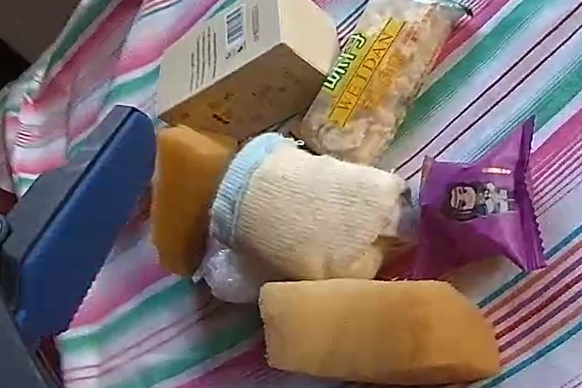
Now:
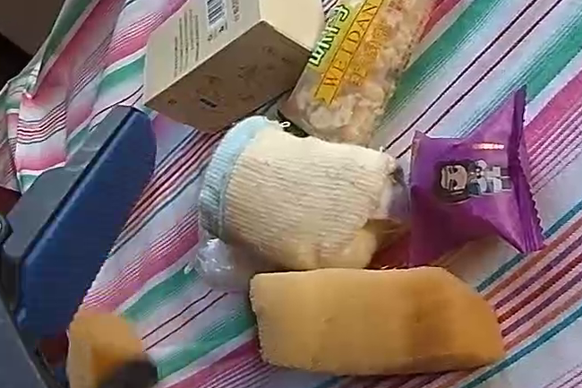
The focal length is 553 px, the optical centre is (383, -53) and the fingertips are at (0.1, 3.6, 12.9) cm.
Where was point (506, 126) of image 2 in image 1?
[513, 153]
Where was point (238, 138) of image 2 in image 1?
[256, 153]
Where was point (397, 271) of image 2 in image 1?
[405, 283]
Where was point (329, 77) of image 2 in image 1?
[343, 101]
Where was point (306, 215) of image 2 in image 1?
[318, 228]
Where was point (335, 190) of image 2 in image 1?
[347, 207]
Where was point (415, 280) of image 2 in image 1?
[421, 291]
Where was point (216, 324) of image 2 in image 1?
[215, 332]
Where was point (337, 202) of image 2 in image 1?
[348, 218]
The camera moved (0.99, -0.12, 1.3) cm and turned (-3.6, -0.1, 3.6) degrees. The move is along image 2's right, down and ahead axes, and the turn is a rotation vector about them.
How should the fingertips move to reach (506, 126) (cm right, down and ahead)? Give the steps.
In image 1: (513, 153)
Lens distortion: too large to triangulate
Estimated depth ≈ 17.2 cm
Right of the camera ≈ 4.0 cm
Down from the camera ≈ 5.9 cm
Offset = (right, down, depth) − fingertips = (4.0, 5.9, 17.2) − (0.1, 3.6, 12.9) = (3.9, 2.3, 4.3) cm
Would the fingertips close on that exact spot? no
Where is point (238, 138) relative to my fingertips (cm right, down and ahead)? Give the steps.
In image 1: (256, 153)
Lens distortion: large, but it has little effect on this depth
With the camera's turn undone = (256, 153) rotated by (3.6, 0.1, -3.6) degrees = (272, 122)
Disparity in x = 272 − 238 = 34 px
Pixels from centre = 272 − 383 = -111 px
Depth = (focal length × move right − pixels from centre × move ahead) / disparity = (553 × 0.99 − (-111) × 1.3) / 34 = (547.47 − (-144.3)) / 34 = 691.77 / 34 = 20.3 cm
Right of the camera ≈ -5.7 cm
Down from the camera ≈ 7.5 cm
Offset = (right, down, depth) − fingertips = (-5.7, 7.5, 20.3) − (0.1, 3.6, 12.9) = (-5.8, 3.9, 7.4) cm
Would the fingertips close on that exact spot? no
